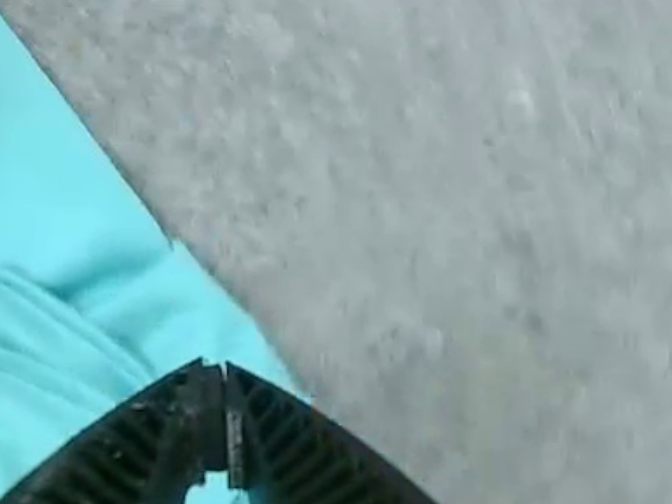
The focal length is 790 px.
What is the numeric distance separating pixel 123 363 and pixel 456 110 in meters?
0.148

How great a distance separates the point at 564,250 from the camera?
315mm

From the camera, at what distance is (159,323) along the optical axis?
0.785 feet

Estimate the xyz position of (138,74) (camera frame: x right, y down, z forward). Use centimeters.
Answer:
(-6.3, -5.7, 25.3)

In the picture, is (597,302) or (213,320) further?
(597,302)

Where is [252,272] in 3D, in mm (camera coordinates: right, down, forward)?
(-28, 7, 266)

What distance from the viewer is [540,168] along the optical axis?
308 mm

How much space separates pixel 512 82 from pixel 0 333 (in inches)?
7.83

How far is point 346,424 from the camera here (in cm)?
28.1

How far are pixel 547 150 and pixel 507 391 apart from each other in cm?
9.3

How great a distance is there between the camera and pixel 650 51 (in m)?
0.329

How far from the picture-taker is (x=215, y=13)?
0.261 m

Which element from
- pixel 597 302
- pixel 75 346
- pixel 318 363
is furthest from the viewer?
pixel 597 302

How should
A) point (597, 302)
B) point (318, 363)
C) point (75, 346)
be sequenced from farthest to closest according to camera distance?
point (597, 302) > point (318, 363) > point (75, 346)

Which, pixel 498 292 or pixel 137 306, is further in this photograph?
pixel 498 292

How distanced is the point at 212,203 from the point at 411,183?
73 mm

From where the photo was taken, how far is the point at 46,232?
22.6cm

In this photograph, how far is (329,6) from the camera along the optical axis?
270mm

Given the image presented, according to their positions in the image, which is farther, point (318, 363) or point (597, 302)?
point (597, 302)

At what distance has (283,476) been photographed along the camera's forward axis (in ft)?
0.341

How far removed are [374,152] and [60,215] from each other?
0.367ft

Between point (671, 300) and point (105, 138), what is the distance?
0.773ft

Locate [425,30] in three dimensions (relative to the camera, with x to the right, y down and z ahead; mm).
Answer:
(31, -77, 284)
